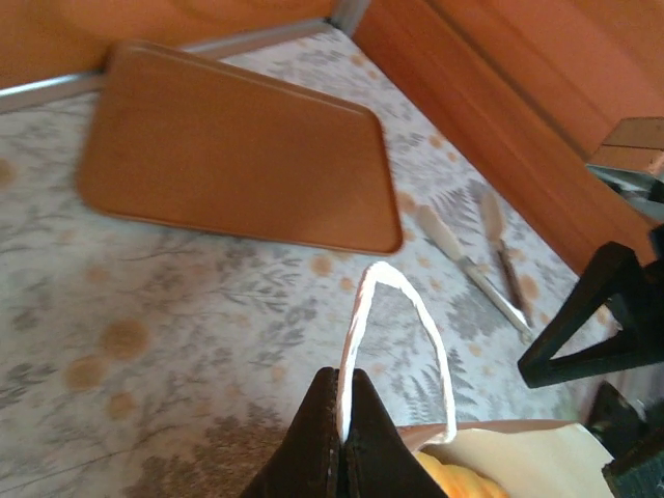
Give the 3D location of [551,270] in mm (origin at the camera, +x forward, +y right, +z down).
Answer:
(672, 366, 37)

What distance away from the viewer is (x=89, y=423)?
0.315 metres

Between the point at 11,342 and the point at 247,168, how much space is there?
29.0 centimetres

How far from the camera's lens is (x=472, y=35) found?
0.665 meters

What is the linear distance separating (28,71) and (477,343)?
0.617 metres

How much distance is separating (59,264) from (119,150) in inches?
5.57

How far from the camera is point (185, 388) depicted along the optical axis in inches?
14.01

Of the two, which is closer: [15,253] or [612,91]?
[15,253]

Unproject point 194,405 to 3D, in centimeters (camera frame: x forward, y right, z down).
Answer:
(35.3, -12.1, 13.8)

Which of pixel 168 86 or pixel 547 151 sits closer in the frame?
pixel 168 86

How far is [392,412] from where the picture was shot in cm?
43.0

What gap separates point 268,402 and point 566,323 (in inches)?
10.97

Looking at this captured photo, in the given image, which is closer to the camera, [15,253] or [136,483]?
[136,483]

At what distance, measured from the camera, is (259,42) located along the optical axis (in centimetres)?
63.4

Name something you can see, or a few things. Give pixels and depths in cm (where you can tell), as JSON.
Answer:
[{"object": "flat brown tray", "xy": [233, 145], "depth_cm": 50.4}, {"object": "white string handle", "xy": [382, 274]}]

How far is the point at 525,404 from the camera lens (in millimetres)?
512

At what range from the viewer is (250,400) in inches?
14.74

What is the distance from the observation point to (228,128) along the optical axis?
20.24 inches
